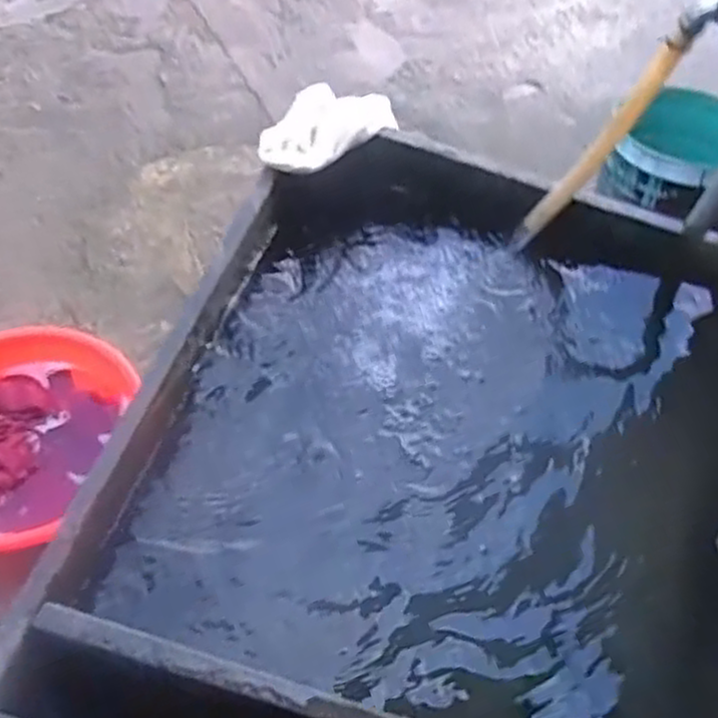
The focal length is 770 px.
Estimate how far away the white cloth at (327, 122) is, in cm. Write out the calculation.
Opposite edges: (260, 162), (386, 97)
Physical span ~ 14.4 cm
Apparent span = sqrt((386 - 260)**2 + (162 - 97)**2) = 142 px
Distance = focal length * physical span / apparent span = 770 * 14.4 / 142 = 78.1 cm
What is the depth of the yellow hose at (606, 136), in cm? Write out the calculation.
Opposite edges: (684, 40), (518, 249)
Physical span ~ 25.6 cm
Apparent span = sqrt((684 - 518)**2 + (249 - 40)**2) = 267 px
Distance = focal length * physical span / apparent span = 770 * 25.6 / 267 = 73.8 cm
